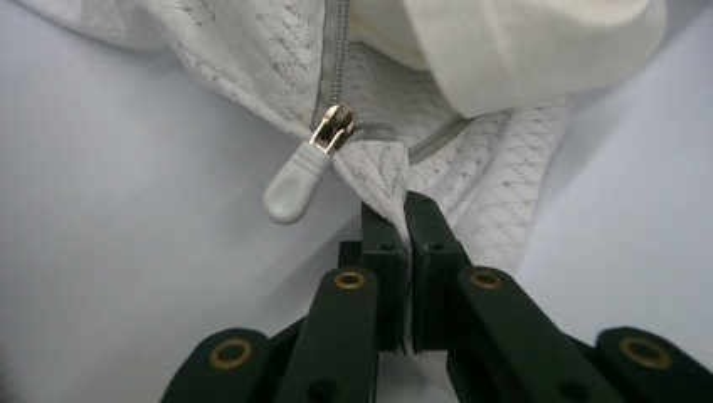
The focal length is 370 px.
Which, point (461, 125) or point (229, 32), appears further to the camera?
point (461, 125)

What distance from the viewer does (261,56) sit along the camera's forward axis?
12.0 centimetres

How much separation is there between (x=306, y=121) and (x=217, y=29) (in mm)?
39

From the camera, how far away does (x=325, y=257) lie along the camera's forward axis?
0.469 ft

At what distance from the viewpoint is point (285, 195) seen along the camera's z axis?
0.316ft

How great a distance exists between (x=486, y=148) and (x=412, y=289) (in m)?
0.10

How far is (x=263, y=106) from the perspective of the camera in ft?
0.39

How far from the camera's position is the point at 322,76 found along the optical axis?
12.8 cm

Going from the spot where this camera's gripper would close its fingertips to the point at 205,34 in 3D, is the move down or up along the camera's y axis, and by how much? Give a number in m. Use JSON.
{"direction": "up", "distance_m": 0.054}

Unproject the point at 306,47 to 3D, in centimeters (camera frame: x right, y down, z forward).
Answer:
(-1.7, -5.3, 12.5)

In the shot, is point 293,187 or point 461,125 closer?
point 293,187

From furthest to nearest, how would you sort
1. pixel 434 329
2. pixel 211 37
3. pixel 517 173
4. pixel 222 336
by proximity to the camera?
pixel 517 173 > pixel 211 37 > pixel 434 329 > pixel 222 336

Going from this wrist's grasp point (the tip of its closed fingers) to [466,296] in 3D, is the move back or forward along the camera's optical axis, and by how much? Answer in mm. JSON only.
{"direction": "back", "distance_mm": 44}

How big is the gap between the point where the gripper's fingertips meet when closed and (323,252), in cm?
4.4

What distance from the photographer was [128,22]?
6.52 inches

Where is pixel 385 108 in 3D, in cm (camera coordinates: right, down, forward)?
(1.3, -4.1, 15.9)

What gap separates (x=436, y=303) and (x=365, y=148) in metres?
0.05

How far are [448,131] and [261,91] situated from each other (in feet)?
0.27

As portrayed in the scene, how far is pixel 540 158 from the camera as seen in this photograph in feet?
0.52

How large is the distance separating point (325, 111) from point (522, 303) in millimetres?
83

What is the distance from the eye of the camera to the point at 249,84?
11.9 cm

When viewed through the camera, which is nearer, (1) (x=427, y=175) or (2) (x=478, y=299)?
(2) (x=478, y=299)

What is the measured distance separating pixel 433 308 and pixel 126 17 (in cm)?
18.3

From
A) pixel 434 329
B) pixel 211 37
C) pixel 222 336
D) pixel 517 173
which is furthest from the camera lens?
pixel 517 173

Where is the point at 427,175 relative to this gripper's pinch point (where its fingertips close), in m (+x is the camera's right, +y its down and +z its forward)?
(0.019, -0.013, 0.035)

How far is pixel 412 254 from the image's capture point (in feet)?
0.28

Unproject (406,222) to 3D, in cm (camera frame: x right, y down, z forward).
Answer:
(1.3, 0.5, 9.4)
